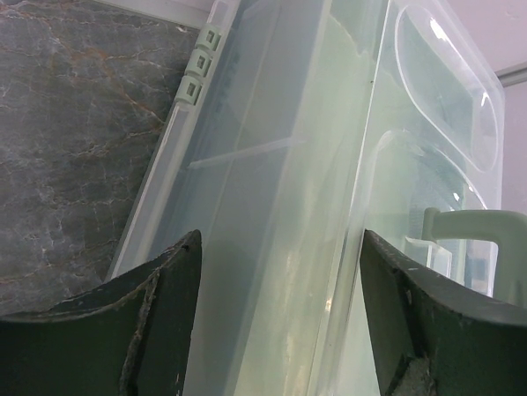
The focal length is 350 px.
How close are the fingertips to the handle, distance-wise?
Distance is 111 mm.

